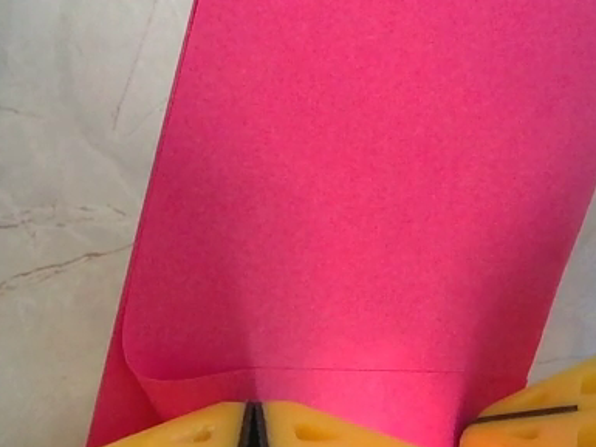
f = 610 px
Of the two, the point at 472,382 and the point at 5,221, which is closest to the camera?
a: the point at 472,382
b: the point at 5,221
b
So how far away from us is the point at 349,130 in this picture?
a: 4.5 cm
b: 9.2 cm
b
what depth is the point at 293,98 at
a: 15.3 cm
b: 8.4 cm
b
